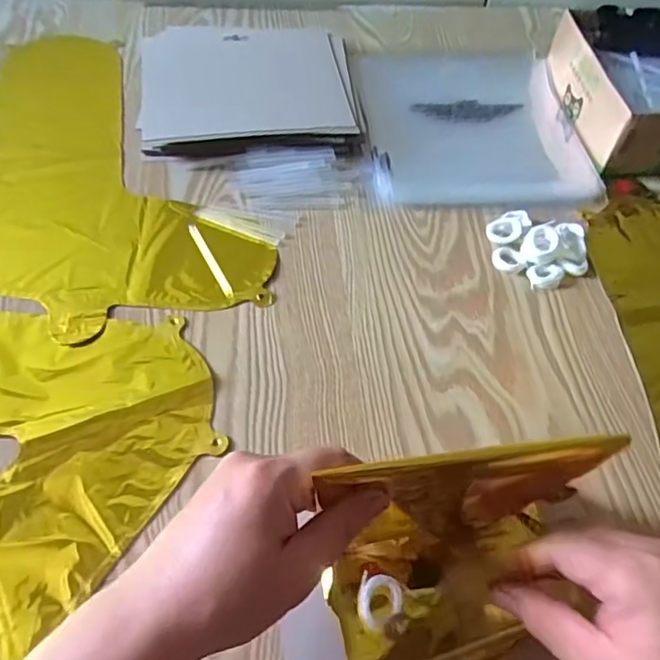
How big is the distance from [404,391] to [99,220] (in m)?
0.302

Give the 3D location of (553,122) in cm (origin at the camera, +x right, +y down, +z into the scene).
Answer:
(24.5, -22.7, 65.1)

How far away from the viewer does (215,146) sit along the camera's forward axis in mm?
565

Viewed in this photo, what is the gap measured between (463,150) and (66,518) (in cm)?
49.4

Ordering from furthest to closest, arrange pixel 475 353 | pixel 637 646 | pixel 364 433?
pixel 475 353 > pixel 364 433 > pixel 637 646

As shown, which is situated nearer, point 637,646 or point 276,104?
point 637,646

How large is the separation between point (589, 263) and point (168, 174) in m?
0.381

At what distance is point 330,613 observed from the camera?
0.330m

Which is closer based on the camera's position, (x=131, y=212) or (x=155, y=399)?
(x=155, y=399)

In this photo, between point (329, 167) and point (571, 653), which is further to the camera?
point (329, 167)

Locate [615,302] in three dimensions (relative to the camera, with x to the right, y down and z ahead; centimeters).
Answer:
(23.1, -2.2, 48.2)

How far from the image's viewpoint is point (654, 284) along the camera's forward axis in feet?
1.595

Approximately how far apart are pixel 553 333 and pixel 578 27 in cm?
34.1

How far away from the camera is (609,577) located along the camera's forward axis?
253mm

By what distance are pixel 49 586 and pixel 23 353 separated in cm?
16.5

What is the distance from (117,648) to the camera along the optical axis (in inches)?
9.02

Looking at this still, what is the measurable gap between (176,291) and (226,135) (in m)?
0.185

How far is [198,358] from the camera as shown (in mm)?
432

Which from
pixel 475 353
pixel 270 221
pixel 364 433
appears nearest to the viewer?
pixel 364 433

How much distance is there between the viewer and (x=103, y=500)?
37.0cm

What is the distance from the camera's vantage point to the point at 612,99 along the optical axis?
53.7cm

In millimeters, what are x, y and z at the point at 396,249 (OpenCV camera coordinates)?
(57, -68, 508)

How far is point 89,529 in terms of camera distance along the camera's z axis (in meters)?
0.358
